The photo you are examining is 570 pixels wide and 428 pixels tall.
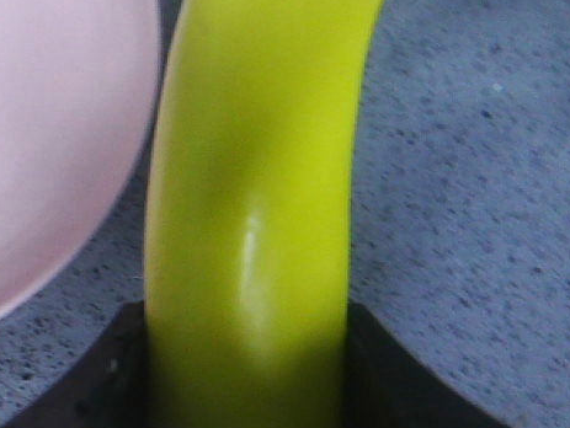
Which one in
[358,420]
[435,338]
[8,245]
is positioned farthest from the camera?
[435,338]

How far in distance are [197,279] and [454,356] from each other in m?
0.149

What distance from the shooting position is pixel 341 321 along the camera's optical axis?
103 mm

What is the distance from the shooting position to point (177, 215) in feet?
0.334

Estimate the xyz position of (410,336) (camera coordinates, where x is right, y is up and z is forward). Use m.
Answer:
(0.044, -0.043, 0.220)

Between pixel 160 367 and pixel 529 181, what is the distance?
174 mm

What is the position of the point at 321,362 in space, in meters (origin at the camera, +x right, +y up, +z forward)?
(0.006, -0.024, 0.100)

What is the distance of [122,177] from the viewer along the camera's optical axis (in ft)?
0.621

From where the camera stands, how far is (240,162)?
0.324 ft

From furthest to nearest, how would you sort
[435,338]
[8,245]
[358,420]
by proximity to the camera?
[435,338] > [8,245] > [358,420]

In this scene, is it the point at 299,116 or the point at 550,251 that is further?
the point at 550,251

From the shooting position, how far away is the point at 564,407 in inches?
8.95

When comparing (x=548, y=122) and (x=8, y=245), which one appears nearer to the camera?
(x=8, y=245)

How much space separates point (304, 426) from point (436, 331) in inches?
5.25

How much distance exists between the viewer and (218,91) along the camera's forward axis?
10.1cm

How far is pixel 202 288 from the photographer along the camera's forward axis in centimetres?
9.8

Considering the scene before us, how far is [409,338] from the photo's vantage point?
22.0cm

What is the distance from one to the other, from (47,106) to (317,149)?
134 millimetres

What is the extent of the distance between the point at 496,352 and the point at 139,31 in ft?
0.546

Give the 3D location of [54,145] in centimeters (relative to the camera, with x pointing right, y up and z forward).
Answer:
(-7.8, 2.3, 20.1)

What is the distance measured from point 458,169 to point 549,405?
9.0 centimetres

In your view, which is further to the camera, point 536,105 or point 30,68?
point 536,105

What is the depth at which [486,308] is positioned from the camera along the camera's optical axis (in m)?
0.225
